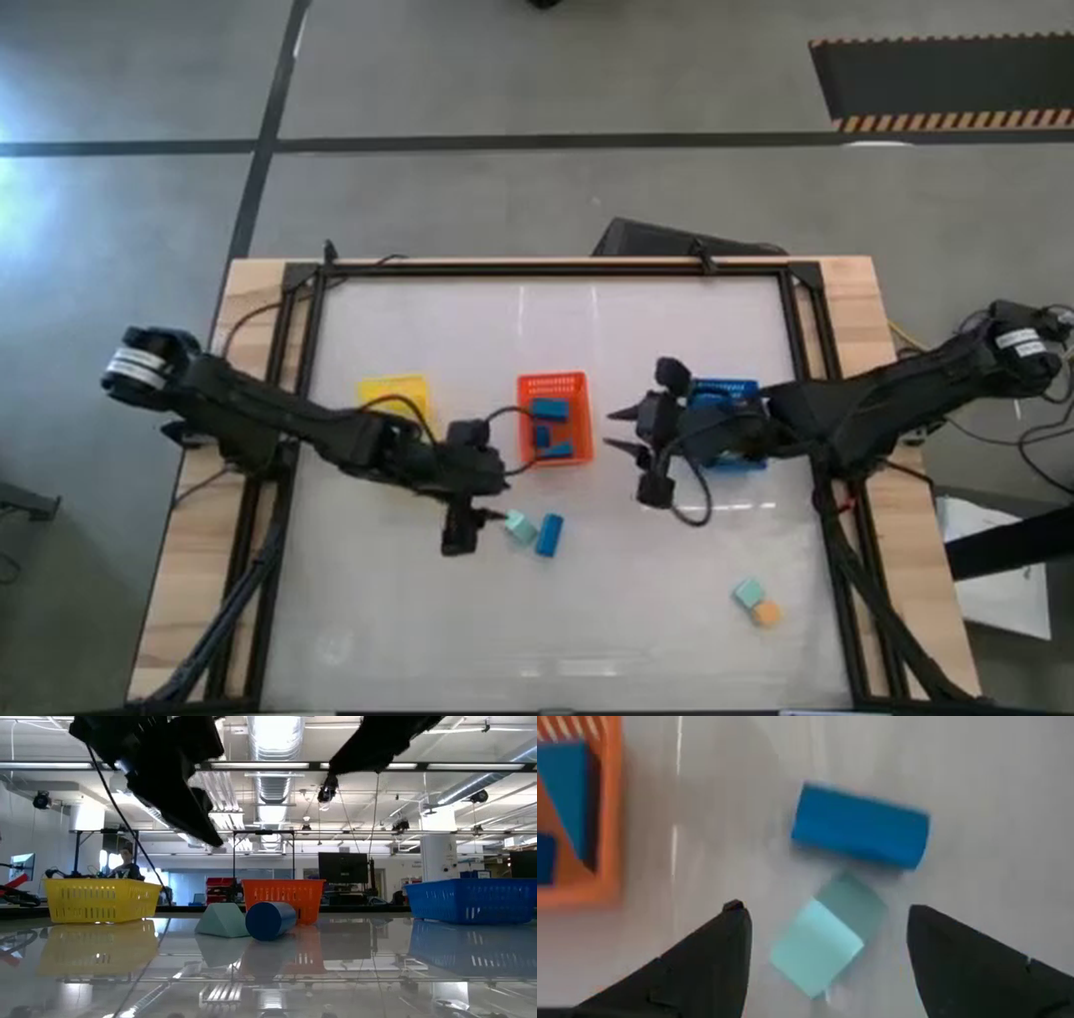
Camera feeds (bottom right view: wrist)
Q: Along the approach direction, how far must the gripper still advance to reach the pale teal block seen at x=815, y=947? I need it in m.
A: Approx. 0.066m.
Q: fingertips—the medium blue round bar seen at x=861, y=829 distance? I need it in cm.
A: 9.9cm in a straight line.
